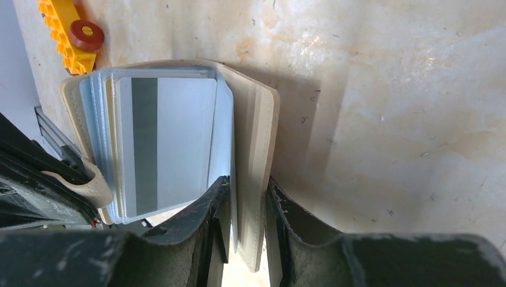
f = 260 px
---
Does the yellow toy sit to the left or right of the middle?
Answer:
left
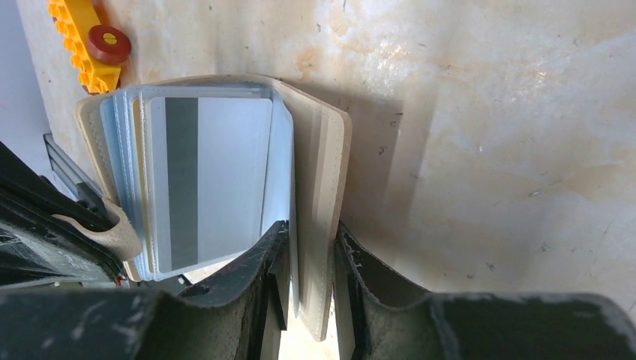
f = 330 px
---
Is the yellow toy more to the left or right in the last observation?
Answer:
left
